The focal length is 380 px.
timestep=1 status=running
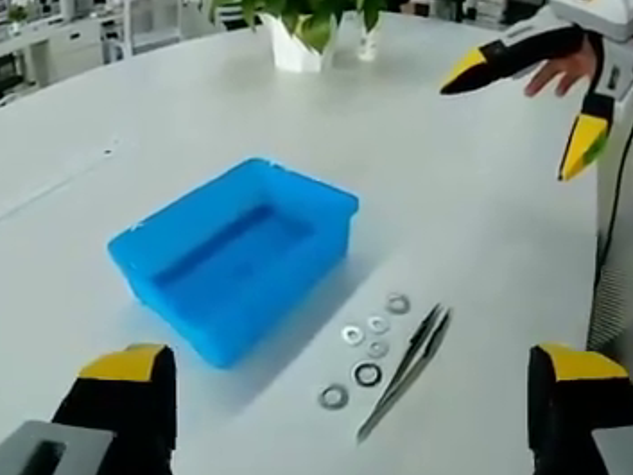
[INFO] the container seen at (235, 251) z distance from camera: 328 millimetres
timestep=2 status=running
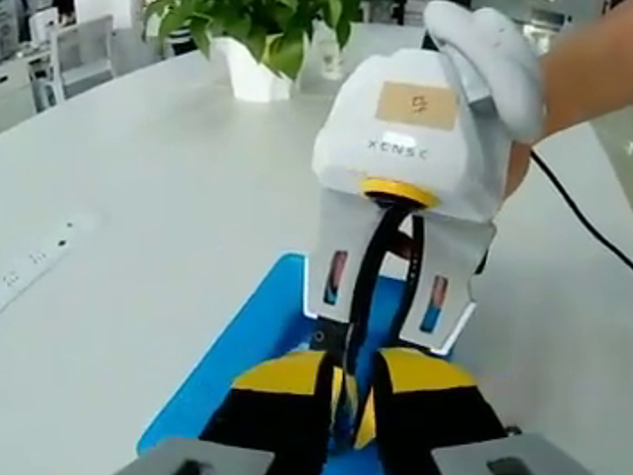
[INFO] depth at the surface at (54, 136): 597 millimetres
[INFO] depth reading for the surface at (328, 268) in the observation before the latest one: 311 millimetres
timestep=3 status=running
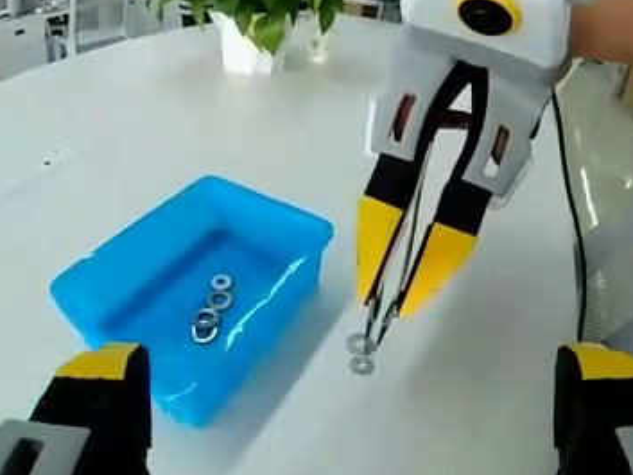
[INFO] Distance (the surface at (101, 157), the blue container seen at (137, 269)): 241 millimetres
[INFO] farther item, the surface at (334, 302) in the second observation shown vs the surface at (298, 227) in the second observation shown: the surface at (298, 227) in the second observation shown
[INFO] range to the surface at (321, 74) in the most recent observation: 748 millimetres
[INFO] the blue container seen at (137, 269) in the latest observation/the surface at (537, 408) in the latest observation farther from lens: the blue container seen at (137, 269) in the latest observation
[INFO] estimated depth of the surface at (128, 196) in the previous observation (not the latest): 421 millimetres
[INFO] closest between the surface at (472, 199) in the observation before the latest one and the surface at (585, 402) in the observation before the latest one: the surface at (472, 199) in the observation before the latest one
